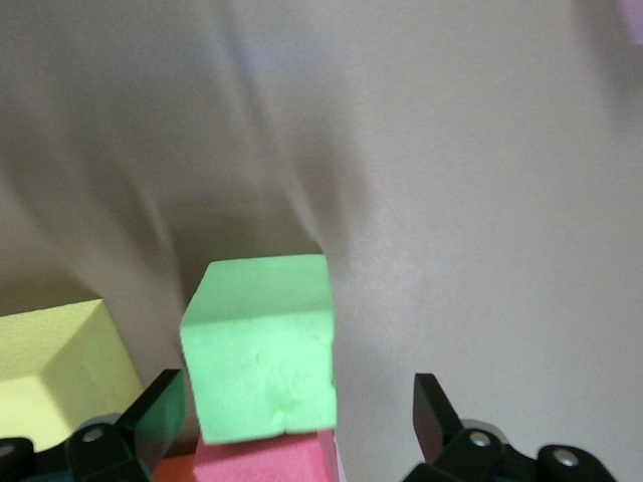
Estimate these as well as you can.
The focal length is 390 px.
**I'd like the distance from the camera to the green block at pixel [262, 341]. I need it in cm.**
14.2 cm.

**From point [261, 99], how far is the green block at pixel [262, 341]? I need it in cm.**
They're about 10.4 cm apart.

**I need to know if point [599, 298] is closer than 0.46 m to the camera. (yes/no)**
Yes.

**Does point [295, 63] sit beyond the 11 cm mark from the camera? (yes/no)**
Yes.

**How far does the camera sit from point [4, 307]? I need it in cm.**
It's roughly 19.7 cm from the lens.

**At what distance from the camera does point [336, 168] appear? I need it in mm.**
About 186 mm from the camera.

